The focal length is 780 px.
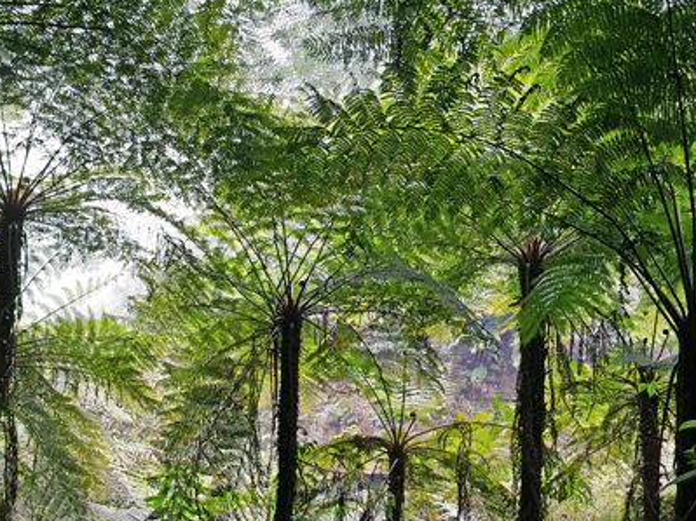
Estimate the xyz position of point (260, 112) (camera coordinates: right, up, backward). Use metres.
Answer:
(-0.42, 0.71, -3.79)

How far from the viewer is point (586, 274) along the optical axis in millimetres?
2892

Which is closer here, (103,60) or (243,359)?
(103,60)

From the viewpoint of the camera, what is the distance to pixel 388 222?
4332 millimetres

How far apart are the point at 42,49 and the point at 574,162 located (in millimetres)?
2268

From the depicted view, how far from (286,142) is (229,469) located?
161 cm

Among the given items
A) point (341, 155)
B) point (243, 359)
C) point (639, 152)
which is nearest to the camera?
point (639, 152)

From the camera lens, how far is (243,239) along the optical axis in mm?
4684

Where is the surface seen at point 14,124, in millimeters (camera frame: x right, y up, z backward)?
(-2150, 877, -5031)

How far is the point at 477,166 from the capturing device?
10.7 feet

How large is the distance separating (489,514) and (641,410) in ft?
4.58

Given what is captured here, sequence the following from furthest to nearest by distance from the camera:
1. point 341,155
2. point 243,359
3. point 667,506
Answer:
point 667,506
point 243,359
point 341,155

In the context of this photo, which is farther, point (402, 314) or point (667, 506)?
point (667, 506)

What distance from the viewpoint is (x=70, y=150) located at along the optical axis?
171 inches

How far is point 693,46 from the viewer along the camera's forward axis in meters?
2.54

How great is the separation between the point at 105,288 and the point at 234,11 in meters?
2.92

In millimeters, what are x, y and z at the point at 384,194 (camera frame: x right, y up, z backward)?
(167, 302, -3580)

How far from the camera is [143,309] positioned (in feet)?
16.2

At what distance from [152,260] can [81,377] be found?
103 cm

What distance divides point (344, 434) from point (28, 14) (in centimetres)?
356

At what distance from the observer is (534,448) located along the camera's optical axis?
11.4 feet

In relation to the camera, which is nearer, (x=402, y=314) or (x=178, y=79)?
(x=178, y=79)

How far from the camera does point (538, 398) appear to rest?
3674 mm
